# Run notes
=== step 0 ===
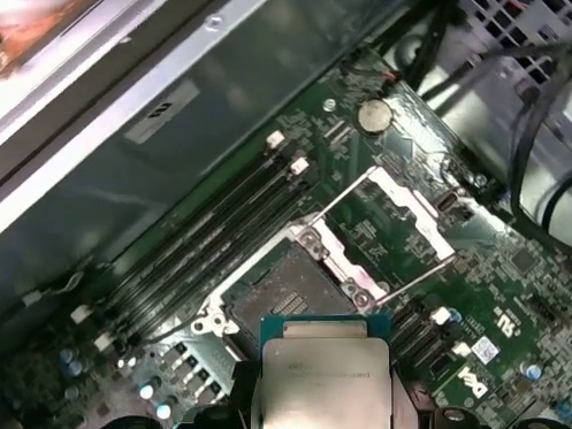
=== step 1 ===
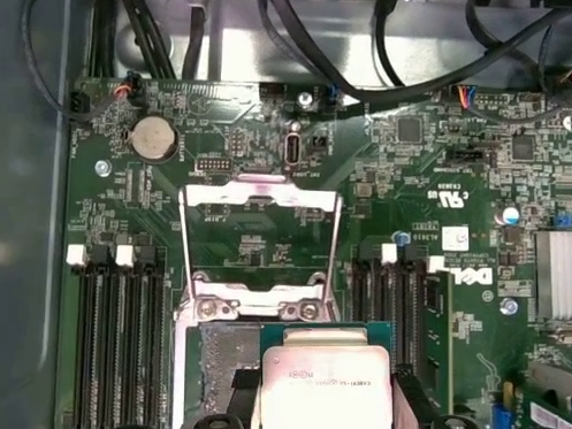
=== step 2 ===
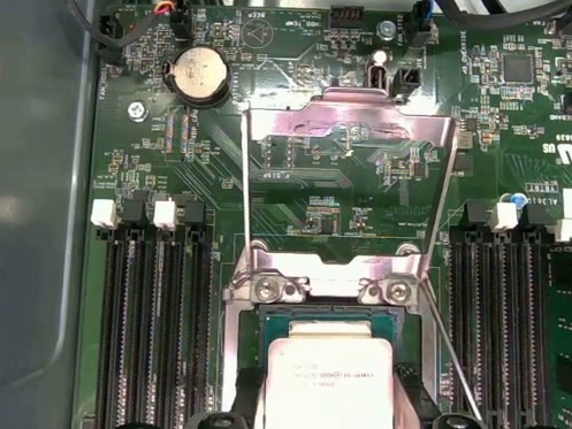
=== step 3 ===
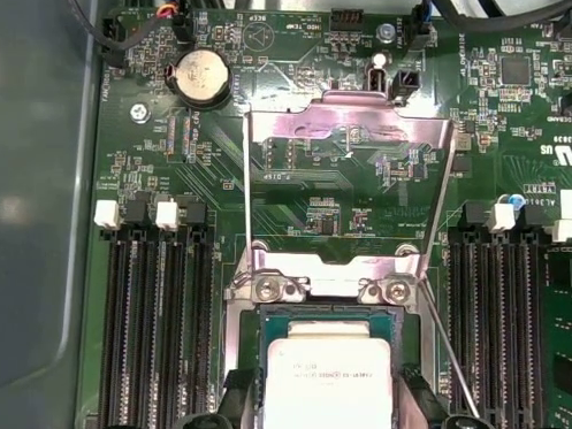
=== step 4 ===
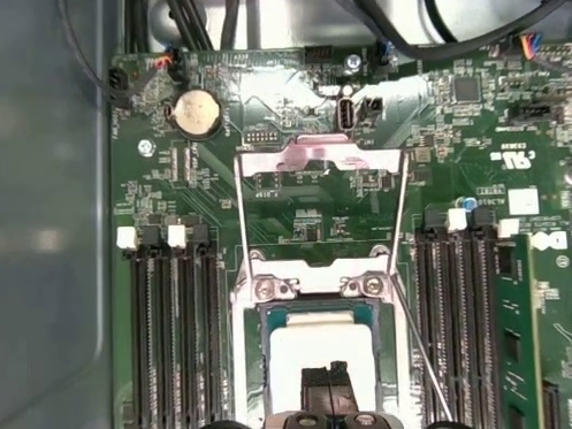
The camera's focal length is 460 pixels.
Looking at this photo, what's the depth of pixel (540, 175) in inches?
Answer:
Relative to the camera, pixel (540, 175) sits at a depth of 8.0 in.
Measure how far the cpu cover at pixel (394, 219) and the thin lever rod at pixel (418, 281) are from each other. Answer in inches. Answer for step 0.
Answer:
The actual distance between the cpu cover at pixel (394, 219) and the thin lever rod at pixel (418, 281) is close to 1.5 in.
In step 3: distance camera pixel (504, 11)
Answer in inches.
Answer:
From the lens, pixel (504, 11) is about 7.5 in away.
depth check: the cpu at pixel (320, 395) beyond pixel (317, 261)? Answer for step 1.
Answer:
no
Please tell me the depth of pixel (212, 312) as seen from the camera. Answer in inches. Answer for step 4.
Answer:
The range from the camera to pixel (212, 312) is 7.8 in.
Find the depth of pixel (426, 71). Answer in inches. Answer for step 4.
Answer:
Pixel (426, 71) lies at roughly 8.1 in from the camera.
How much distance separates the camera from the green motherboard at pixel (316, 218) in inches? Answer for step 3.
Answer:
In camera coordinates, the green motherboard at pixel (316, 218) has a depth of 6.7 in.
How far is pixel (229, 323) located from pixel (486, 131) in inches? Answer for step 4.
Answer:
The distance from pixel (229, 323) to pixel (486, 131) is 5.6 in.
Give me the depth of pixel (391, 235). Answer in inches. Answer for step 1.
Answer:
Looking through the camera, pixel (391, 235) is about 8.6 in away.
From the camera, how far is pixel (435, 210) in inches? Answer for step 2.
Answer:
The estimated depth of pixel (435, 210) from the camera is 6.6 in.
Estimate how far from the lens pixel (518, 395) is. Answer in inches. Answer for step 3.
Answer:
The distance between the lens and pixel (518, 395) is 6.3 in.
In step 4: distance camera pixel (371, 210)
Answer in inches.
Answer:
Pixel (371, 210) sits 8.0 in from the camera.
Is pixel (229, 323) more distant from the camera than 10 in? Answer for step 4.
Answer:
no
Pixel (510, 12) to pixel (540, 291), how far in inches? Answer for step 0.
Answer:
As the crow flies, pixel (510, 12) to pixel (540, 291) is 6.4 in.
